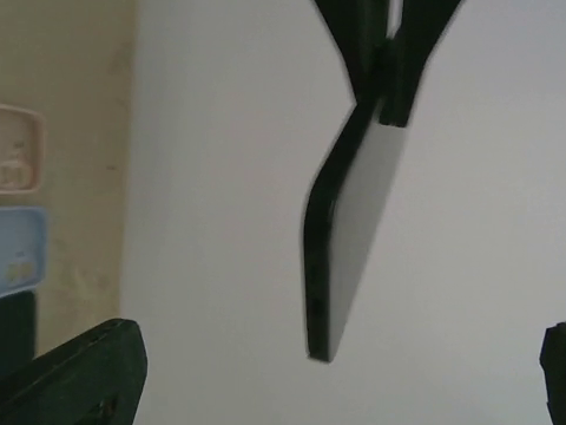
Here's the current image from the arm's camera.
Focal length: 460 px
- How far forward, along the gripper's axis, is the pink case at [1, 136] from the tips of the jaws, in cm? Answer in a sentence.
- Projected onto the approach axis, the distance from the fingertips to the pink case at [1, 136] comes to 30 cm.
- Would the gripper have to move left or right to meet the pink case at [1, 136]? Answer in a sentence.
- To center on the pink case at [1, 136], the arm must translate left.
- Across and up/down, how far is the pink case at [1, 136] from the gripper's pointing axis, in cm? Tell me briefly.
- Go 30 cm left and 6 cm down.
